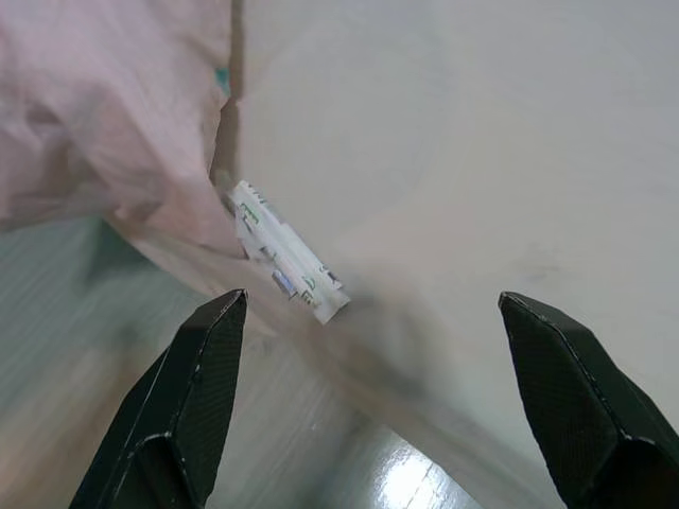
Prompt: Pick the nearer of the spot at pixel (88, 378) and the spot at pixel (550, 345). Reply in plain English.
Response: Going with the spot at pixel (550, 345).

Prompt: depth from camera for the spot at pixel (187, 32)
Reply in plain English.
Response: Looks like 0.274 m.

Prompt: is the spot at pixel (129, 130) more distant from the lens than the spot at pixel (564, 363)
Response: Yep

Prompt: Along the viewing direction, how far away is the spot at pixel (99, 94)? Reply in plain English.
Response: Roughly 0.251 m.

Prompt: The spot at pixel (564, 363) and the spot at pixel (99, 94): distance? Reply in plain English.
Response: The distance is about 0.275 m.

Prompt: What's the distance from my viewpoint to the spot at pixel (44, 433)? Reply in plain English.
Response: I'd estimate 0.777 m.

Prompt: If you stretched a string from the spot at pixel (44, 433) straight to the spot at pixel (88, 378), how long would it be? Reply in plain English.
Response: About 0.116 m apart.

